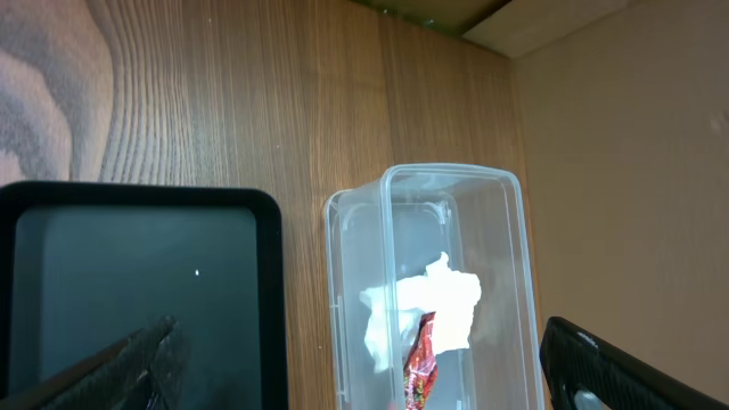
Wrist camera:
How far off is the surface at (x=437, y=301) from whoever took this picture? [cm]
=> 38.9
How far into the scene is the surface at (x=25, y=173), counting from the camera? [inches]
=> 10.2
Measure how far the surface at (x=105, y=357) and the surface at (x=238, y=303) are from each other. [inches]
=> 10.6
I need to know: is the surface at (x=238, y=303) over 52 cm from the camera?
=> No
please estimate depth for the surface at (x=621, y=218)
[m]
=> 0.481
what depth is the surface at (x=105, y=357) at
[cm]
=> 7.0
